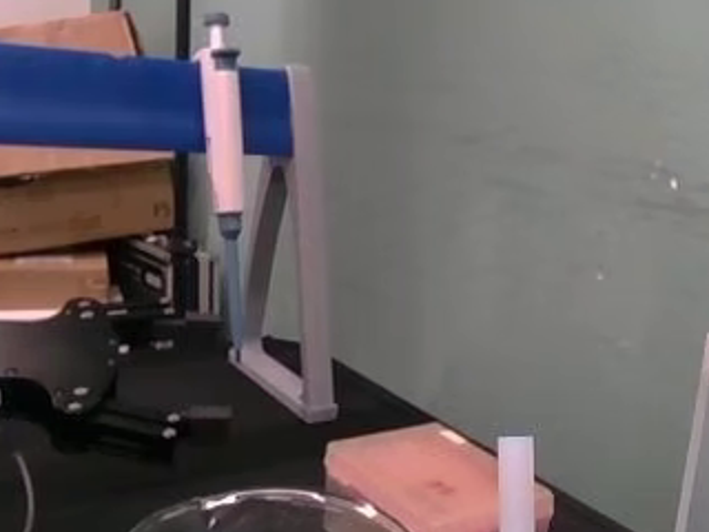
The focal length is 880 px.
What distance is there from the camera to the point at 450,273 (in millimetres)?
1140

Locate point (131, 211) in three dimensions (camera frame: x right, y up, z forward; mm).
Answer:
(-455, 111, 1882)

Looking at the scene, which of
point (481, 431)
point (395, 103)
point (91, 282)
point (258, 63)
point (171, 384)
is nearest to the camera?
point (171, 384)

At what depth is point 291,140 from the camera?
0.703 metres

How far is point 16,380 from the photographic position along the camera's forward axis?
406mm

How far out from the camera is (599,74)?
89.4 centimetres

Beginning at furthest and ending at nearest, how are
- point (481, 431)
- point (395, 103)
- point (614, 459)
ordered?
point (395, 103) > point (481, 431) > point (614, 459)

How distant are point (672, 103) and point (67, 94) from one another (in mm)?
534

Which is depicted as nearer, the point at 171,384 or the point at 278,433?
the point at 278,433

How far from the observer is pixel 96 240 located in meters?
1.885

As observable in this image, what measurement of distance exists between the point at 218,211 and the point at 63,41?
1274 mm

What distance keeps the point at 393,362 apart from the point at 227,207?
2.220 ft

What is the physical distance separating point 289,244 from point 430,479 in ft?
3.592

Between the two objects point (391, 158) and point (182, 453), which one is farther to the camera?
point (391, 158)

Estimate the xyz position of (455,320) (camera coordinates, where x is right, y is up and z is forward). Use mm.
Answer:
(134, -72, 1141)

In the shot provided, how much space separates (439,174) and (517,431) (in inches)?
13.72

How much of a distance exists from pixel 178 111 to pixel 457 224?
21.26 inches

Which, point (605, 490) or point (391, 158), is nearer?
point (605, 490)

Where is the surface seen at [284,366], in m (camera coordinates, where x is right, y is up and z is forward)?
(-0.063, -0.095, 0.827)

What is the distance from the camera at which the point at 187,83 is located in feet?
2.156

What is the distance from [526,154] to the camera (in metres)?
0.999

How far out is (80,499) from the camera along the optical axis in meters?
0.561

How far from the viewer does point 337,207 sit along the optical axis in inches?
54.78
